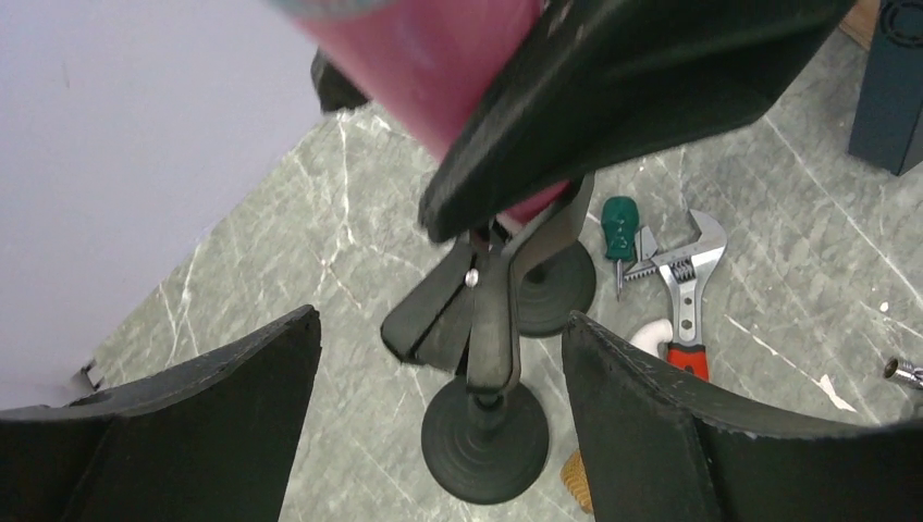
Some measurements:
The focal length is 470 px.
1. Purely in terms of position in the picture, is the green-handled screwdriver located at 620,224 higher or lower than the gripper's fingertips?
higher
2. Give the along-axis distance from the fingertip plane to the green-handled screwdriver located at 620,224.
21.5 cm
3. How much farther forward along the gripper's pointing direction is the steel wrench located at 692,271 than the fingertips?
17.6 cm
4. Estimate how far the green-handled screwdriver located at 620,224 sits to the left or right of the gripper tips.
14.9 cm to the right
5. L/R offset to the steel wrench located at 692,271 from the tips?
20.9 cm to the right
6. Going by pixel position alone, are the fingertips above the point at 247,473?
yes
